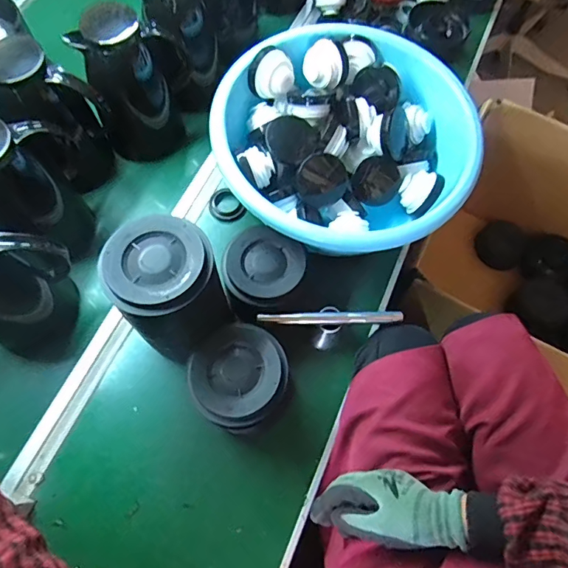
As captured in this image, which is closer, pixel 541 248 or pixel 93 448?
pixel 93 448

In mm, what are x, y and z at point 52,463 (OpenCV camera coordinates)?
(-301, 234, 576)

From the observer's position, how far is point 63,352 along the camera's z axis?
648 millimetres

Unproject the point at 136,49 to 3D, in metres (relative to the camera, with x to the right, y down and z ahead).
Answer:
(-0.196, -0.313, 0.588)

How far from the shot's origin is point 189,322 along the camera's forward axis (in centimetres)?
62.4

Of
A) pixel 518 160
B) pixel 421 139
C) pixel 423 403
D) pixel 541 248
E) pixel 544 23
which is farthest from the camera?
pixel 544 23

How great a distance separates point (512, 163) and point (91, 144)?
2.885 ft

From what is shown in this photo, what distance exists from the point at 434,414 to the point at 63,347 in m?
0.52

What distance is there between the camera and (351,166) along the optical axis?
727 mm

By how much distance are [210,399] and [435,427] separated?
0.891ft

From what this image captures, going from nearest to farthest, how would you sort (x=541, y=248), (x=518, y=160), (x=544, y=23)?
(x=518, y=160) < (x=541, y=248) < (x=544, y=23)

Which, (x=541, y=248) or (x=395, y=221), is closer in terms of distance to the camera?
(x=395, y=221)

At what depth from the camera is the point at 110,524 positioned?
0.55 metres

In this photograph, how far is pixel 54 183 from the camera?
0.59m

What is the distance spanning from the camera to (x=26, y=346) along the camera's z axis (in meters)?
0.63

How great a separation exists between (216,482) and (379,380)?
25.4 cm

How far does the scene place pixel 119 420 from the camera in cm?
60.1

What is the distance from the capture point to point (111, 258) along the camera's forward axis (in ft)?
1.56

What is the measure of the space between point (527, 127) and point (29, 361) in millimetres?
993

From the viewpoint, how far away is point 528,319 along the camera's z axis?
112.0 centimetres

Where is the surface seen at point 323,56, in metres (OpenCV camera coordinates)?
(0.059, -0.339, 0.658)

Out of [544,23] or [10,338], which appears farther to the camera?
[544,23]

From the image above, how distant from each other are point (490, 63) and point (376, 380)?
1769 mm
